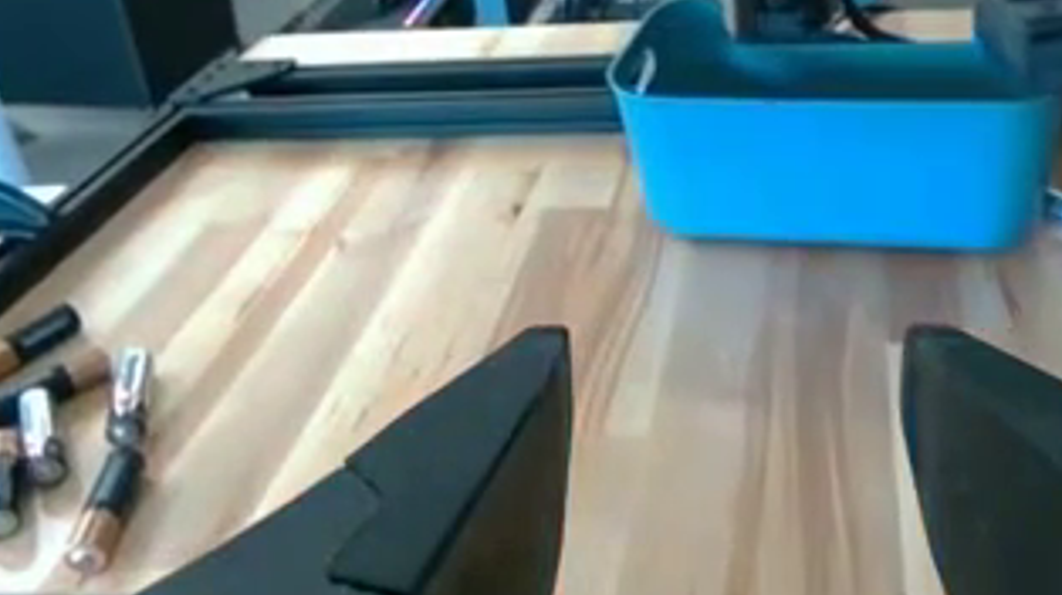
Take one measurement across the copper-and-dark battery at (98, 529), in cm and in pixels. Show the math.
True size ≈ 4.7 cm
Endpoints: (80, 574), (131, 452)
Apparent size = sqrt((131 - 80)^2 + (574 - 452)^2) = 132 px
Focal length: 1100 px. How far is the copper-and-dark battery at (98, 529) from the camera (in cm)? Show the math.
Depth = focal length * true size / apparent size = 1100 * 4.7 / 132 = 39.2 cm
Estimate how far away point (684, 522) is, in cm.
36.3
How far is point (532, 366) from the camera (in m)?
0.093
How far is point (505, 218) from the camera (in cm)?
55.8
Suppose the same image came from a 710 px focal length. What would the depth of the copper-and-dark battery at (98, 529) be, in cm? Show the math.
Depth = focal length * true size / apparent size = 710 * 4.7 / 132 = 25.3 cm
